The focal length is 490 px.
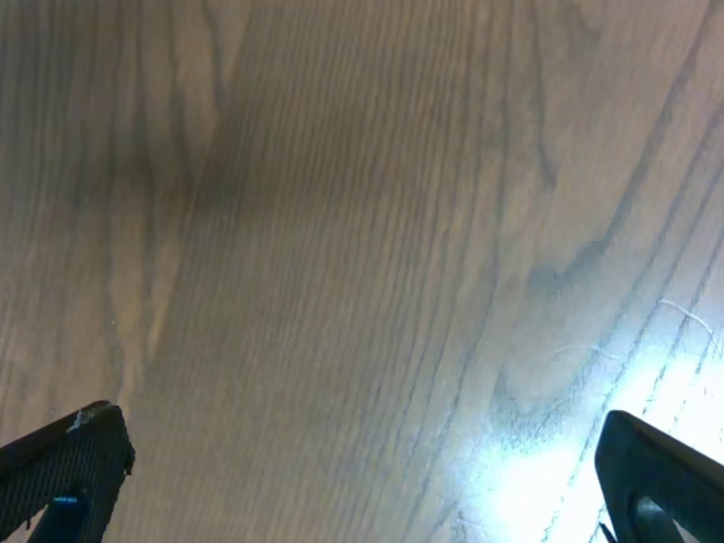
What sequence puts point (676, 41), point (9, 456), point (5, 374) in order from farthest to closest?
point (5, 374) → point (676, 41) → point (9, 456)

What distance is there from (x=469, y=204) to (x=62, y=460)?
0.22 metres

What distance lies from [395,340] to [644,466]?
182 millimetres

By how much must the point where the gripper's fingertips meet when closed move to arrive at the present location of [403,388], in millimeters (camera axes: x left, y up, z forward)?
(-23, -28, 165)

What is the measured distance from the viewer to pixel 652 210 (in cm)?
25.0

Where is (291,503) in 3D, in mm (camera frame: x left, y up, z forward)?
(38, -126, 266)

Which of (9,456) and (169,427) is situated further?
(169,427)

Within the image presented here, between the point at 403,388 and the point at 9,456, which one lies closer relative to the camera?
the point at 9,456

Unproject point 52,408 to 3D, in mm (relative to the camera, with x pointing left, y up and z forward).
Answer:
(176, -77, 274)

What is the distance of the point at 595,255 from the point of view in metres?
0.25

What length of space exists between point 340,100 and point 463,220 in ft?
0.30

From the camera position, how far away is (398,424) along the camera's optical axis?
0.857 feet

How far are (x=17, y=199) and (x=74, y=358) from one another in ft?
0.31

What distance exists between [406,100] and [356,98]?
0.086 ft

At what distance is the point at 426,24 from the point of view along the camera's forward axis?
253 millimetres

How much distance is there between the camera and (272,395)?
0.27 meters

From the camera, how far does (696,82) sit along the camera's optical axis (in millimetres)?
246

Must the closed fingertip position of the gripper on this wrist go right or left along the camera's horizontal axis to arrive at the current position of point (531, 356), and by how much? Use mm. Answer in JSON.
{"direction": "right", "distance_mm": 90}

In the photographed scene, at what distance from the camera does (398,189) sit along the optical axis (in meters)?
0.26

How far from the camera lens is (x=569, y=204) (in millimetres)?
252

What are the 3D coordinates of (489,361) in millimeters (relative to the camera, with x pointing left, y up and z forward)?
(-67, -47, 257)

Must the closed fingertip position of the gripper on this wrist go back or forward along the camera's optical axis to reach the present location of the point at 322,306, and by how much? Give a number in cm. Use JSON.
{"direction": "forward", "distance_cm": 16.7}

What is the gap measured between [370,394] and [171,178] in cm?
15.9

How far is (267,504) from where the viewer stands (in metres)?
0.27

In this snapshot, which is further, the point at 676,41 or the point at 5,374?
the point at 5,374

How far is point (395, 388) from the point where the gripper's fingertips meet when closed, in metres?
0.17

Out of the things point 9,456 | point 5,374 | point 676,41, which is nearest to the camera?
point 9,456
